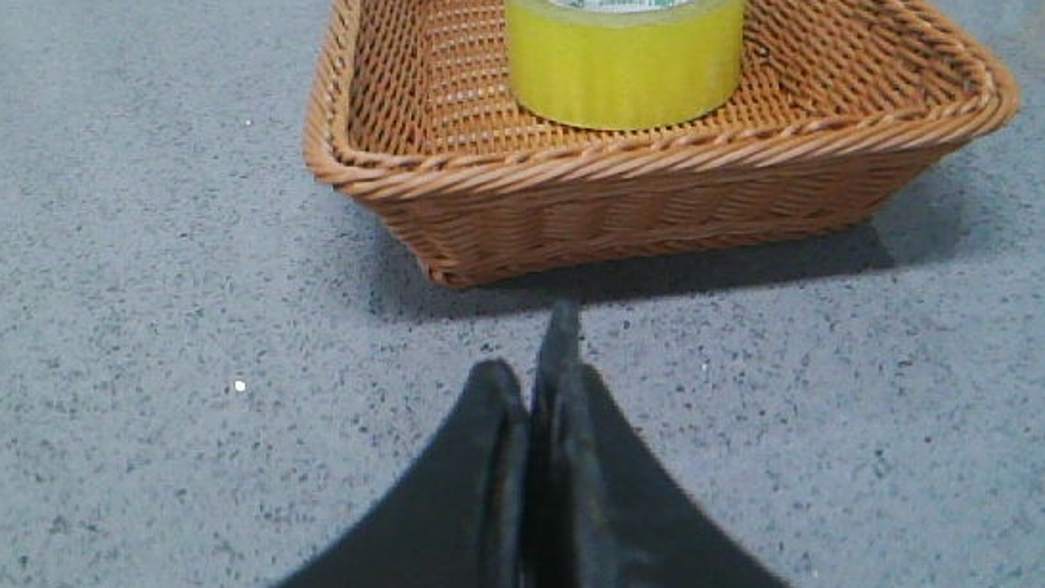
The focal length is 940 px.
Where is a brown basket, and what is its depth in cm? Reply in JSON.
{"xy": [506, 209], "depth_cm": 30.8}
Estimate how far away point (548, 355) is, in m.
0.11
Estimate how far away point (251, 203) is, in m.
0.41
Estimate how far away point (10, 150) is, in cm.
47.5
